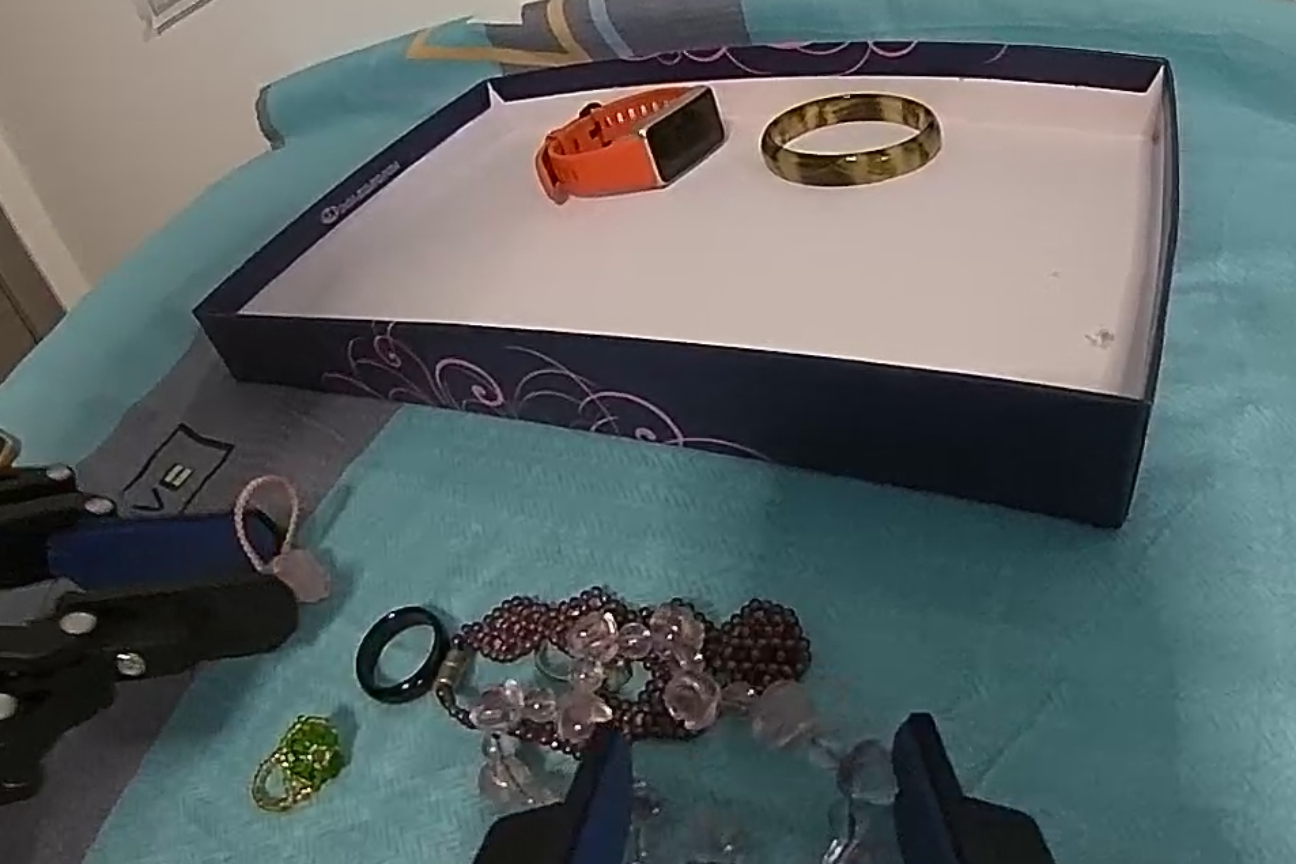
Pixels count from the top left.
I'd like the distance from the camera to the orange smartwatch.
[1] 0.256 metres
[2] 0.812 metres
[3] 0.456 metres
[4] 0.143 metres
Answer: [1] 0.256 metres
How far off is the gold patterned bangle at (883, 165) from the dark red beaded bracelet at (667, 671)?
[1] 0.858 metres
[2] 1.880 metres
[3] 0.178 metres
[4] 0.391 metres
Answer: [3] 0.178 metres
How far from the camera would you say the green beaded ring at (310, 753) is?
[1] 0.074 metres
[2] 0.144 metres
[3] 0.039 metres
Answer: [2] 0.144 metres
